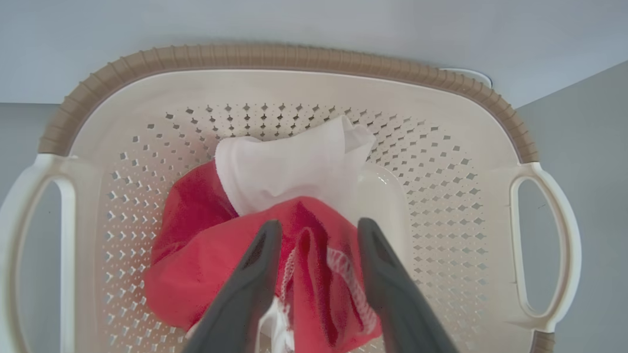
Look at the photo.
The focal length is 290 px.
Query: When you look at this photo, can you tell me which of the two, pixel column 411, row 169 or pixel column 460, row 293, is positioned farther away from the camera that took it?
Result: pixel column 411, row 169
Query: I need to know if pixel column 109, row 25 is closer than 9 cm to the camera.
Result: nope
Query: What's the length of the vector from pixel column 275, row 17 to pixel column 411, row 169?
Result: roughly 15.2 cm
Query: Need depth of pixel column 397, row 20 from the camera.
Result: roughly 18.5 cm
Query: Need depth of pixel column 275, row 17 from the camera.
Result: roughly 17.7 cm
